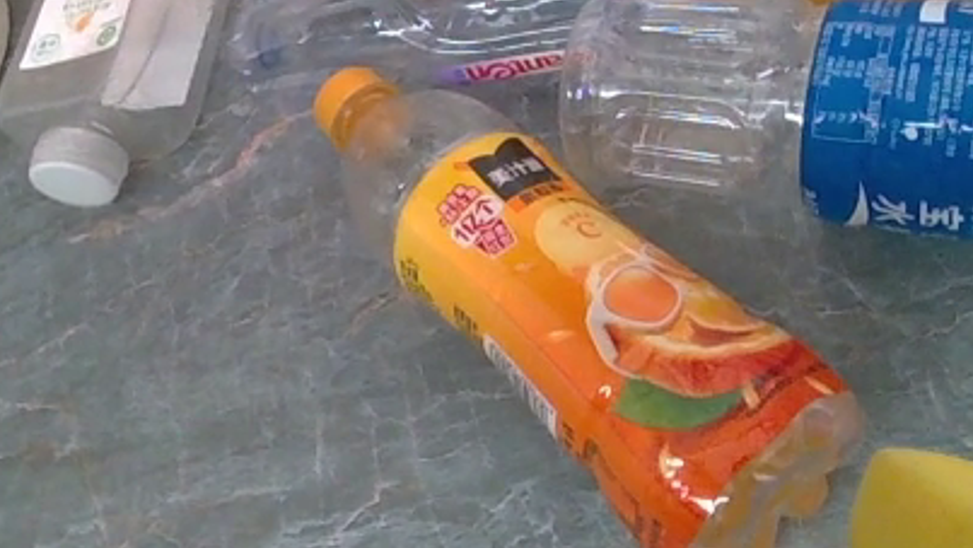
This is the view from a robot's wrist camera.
> Can you see if the blue-labelled bottle seen at (877, 112) is left of the fingertips? Yes or no?
no
> my fingertips and the orange juice bottle seen at (612, 351): how far apart, in cm?
Distance is 15 centimetres.
> If we only count the gripper's forward direction, how far is the blue-labelled bottle seen at (877, 112) from the fingertips, in cm?
The blue-labelled bottle seen at (877, 112): 15 centimetres.
